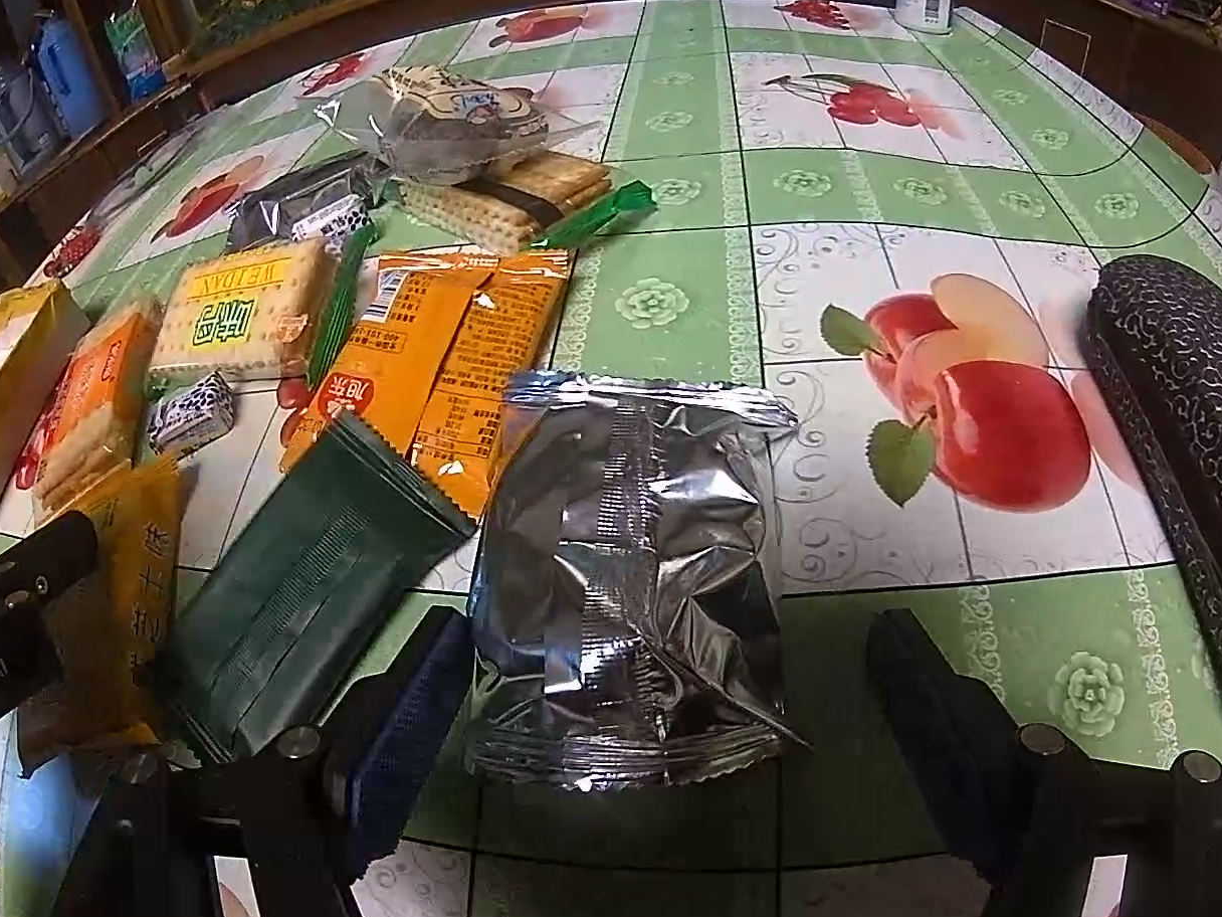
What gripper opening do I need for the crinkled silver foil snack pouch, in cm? around 5.7 cm
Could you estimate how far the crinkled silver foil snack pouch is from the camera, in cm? around 11.1 cm
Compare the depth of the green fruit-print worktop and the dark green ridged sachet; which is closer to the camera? the dark green ridged sachet
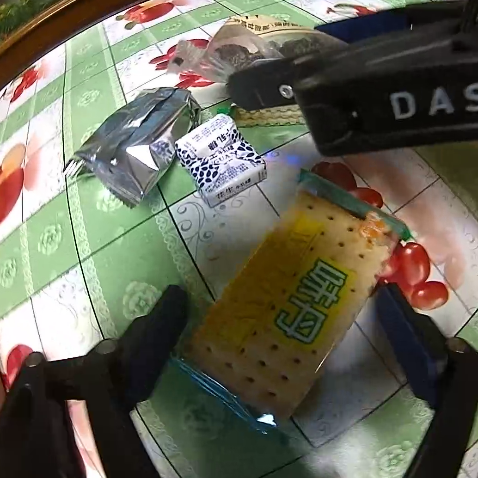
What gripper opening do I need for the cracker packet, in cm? around 4.9 cm
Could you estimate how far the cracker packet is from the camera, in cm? around 10.6 cm
